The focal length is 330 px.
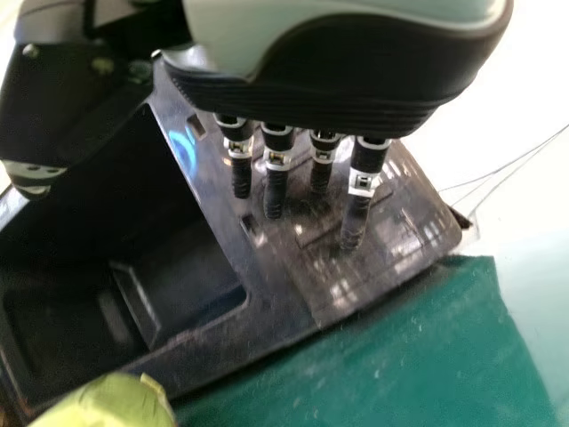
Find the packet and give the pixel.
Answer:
(107, 404)

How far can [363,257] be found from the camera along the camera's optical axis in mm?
180

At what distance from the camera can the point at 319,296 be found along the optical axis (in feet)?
0.605

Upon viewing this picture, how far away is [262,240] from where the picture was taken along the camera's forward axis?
203 millimetres

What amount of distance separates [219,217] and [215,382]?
11.6 centimetres

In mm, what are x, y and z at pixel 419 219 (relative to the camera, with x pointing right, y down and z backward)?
(68, 15, -174)

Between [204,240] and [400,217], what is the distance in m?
0.387

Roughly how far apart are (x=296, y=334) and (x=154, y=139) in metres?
0.205

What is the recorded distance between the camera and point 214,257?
49.6 cm

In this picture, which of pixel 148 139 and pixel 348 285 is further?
pixel 148 139

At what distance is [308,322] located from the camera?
187 millimetres

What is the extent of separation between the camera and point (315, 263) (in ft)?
0.616

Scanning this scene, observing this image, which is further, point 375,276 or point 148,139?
point 148,139

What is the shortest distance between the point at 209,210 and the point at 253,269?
0.051 meters

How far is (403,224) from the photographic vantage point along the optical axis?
0.577 feet

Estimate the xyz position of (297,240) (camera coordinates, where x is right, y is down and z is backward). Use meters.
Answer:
(0.000, 0.029, -0.193)

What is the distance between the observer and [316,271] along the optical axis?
0.187 m
